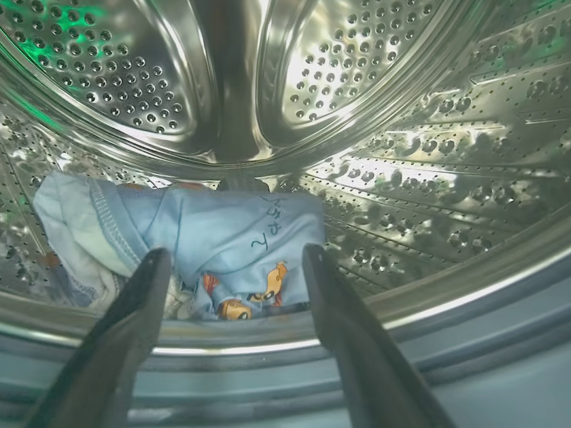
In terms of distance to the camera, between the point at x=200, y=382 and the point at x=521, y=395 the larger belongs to the point at x=200, y=382.
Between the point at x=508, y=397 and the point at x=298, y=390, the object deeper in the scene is the point at x=298, y=390.
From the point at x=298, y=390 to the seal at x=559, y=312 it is 11.0 centimetres.
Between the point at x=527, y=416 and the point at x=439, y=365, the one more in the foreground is the point at x=527, y=416.
